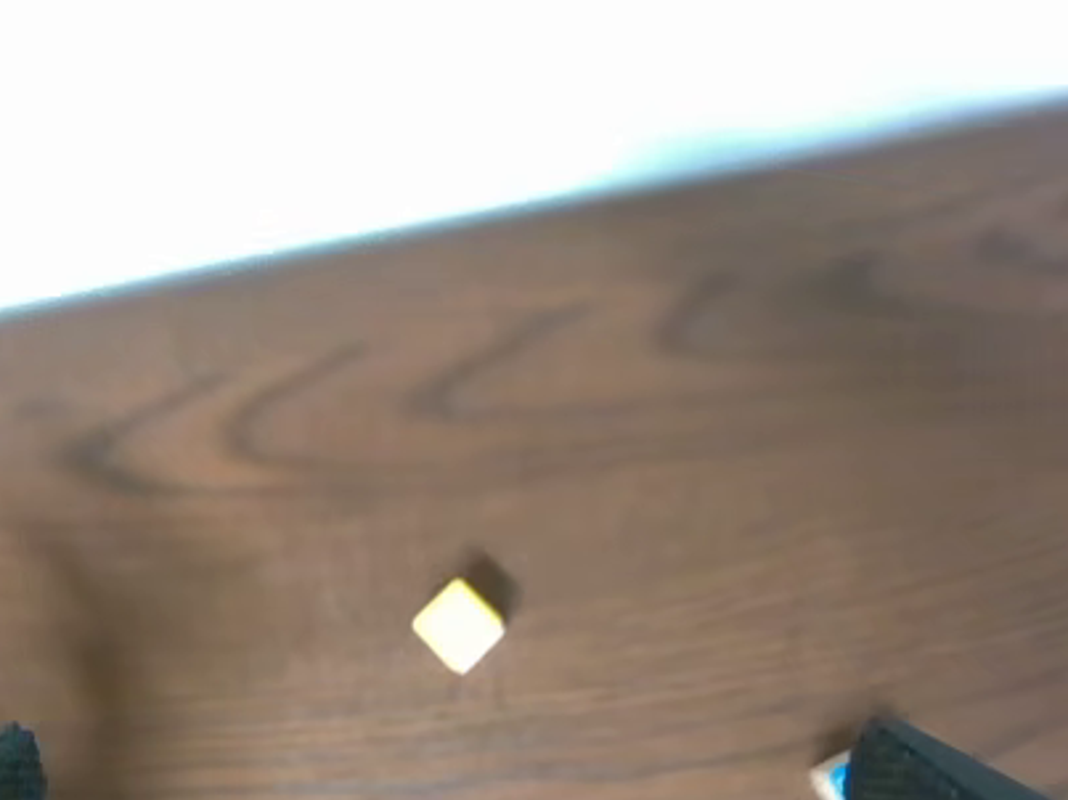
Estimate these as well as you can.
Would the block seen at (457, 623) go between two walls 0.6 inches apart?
no
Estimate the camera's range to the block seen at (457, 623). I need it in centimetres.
39.7 centimetres
